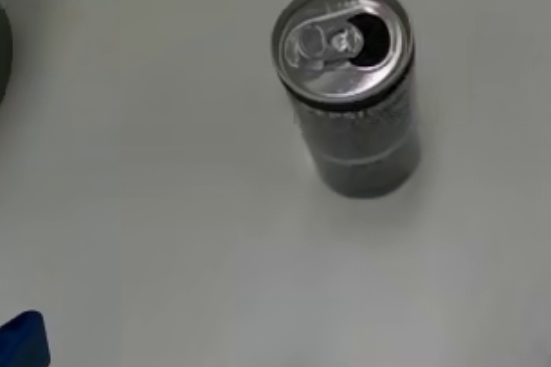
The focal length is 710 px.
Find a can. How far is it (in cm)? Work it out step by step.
Location: (348, 71)
Edge pixels: (288, 92), (413, 86)
Size in pixels = √((413 − 288)² + (92 − 86)²) = 125 px
Real size ≈ 4.6 cm
Distance = focal length × real size ÷ size in pixels = 710 × 4.6 ÷ 125 = 26.1 cm
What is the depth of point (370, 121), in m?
0.26
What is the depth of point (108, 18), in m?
0.41
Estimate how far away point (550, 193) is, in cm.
32.6
